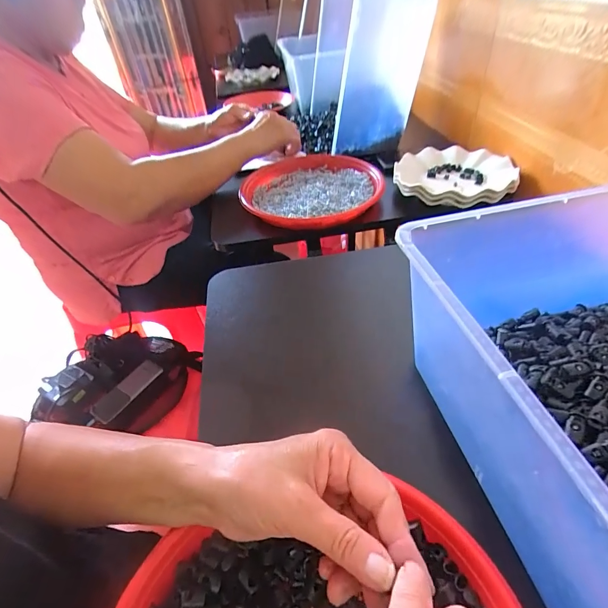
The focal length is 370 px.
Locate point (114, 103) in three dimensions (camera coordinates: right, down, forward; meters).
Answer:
(-0.403, -0.424, 0.782)

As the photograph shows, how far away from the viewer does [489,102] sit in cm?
72.3

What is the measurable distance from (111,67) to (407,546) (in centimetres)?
257.5

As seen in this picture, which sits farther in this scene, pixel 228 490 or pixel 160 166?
pixel 160 166

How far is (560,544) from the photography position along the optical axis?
192 millimetres

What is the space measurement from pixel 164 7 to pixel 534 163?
1.838 m

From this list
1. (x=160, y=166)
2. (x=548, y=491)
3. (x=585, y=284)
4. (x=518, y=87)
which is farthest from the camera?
(x=518, y=87)

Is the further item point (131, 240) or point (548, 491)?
point (131, 240)

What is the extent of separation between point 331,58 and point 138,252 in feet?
2.134

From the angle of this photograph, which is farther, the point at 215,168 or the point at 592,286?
the point at 215,168

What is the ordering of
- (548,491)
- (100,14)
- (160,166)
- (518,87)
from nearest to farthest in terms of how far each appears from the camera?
1. (548,491)
2. (160,166)
3. (518,87)
4. (100,14)

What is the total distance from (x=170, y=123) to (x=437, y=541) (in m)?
1.013

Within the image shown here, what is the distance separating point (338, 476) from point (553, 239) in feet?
0.904

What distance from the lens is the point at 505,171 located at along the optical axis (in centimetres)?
59.6

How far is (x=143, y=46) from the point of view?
1.827 m

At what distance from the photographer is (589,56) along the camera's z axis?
456 mm

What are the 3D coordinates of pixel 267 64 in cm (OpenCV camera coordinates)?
(-13.6, -89.9, 138.0)

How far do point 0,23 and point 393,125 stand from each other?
0.755 m

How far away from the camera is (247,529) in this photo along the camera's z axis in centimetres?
20.4

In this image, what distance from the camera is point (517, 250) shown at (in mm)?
324

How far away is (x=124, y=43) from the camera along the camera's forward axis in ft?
6.163

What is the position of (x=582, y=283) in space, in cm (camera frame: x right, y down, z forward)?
(27.3, -2.0, 36.1)

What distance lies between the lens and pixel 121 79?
204.6cm
